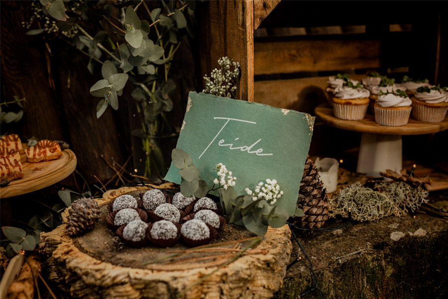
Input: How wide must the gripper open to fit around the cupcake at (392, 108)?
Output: 72 millimetres
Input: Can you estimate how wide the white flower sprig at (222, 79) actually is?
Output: 58 millimetres
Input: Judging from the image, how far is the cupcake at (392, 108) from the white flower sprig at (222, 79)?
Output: 341 millimetres
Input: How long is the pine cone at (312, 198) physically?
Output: 105 millimetres
